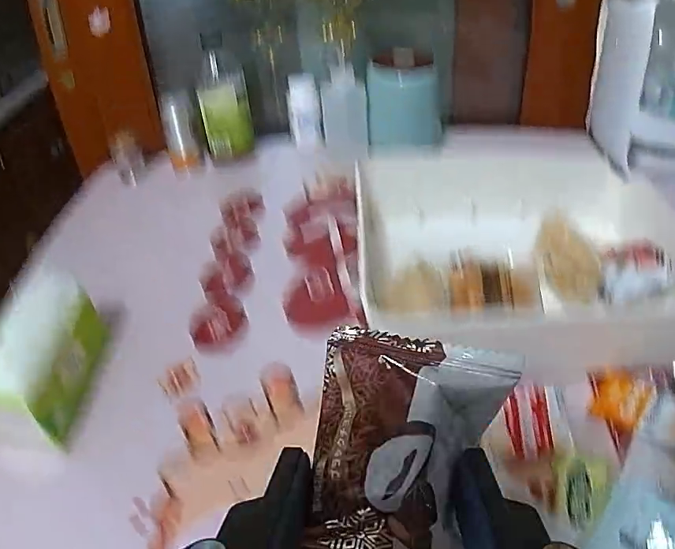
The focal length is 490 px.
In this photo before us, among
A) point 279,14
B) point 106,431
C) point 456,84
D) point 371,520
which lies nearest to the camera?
point 371,520

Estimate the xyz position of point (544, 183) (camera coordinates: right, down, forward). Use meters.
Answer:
(0.232, -0.109, 0.512)

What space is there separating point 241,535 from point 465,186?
1.606 ft

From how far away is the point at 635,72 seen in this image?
0.523m

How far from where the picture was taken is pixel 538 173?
1.653 ft

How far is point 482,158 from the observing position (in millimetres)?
498

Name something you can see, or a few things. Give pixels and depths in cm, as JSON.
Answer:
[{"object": "brown packet", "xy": [379, 438], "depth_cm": 10.9}]

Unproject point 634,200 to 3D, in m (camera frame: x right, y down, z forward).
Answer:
(0.332, -0.094, 0.473)

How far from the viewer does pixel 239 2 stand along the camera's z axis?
0.653 metres

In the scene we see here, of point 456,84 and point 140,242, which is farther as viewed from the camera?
point 456,84

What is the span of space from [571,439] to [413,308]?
0.163 meters

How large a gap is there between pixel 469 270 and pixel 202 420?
0.264 meters

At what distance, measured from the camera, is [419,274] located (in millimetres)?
403

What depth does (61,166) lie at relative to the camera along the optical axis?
1716 millimetres

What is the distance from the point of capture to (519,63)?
715 mm

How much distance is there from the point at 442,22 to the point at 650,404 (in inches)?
24.77

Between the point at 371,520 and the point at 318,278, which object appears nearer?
the point at 371,520

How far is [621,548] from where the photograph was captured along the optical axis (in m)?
0.233
